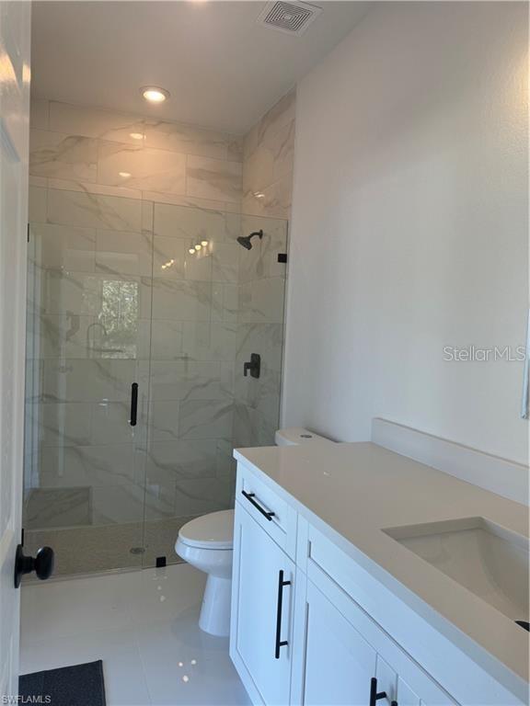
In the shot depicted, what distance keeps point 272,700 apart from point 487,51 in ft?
6.66

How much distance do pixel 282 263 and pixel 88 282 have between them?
1.16 meters

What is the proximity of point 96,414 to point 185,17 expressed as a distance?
2153 mm

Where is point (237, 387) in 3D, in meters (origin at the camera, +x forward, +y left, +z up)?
(3.17, 0.18, -0.23)

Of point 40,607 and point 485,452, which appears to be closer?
point 485,452

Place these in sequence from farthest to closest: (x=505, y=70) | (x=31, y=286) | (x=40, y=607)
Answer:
(x=31, y=286)
(x=40, y=607)
(x=505, y=70)

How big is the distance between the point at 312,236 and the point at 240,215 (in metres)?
0.81

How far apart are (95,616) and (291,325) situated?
1719 millimetres

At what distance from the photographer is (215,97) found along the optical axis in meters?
2.85

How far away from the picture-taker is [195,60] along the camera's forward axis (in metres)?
2.43

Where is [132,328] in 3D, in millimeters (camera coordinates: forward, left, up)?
(2930, 800, 148)

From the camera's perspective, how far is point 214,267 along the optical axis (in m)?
3.12

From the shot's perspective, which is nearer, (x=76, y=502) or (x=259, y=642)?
(x=259, y=642)

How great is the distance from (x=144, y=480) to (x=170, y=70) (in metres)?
2.36

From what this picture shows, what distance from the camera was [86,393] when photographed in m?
2.96

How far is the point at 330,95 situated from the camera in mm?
2330

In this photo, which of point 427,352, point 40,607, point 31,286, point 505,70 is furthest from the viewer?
point 31,286

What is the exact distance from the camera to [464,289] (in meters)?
1.51

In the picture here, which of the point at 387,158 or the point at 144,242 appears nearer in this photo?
the point at 387,158

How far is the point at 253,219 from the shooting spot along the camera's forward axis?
120 inches

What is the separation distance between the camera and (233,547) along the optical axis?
6.44 feet

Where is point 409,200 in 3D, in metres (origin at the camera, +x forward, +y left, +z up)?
(1.77, -0.53, 0.56)

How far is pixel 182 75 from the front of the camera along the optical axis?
2.60 meters
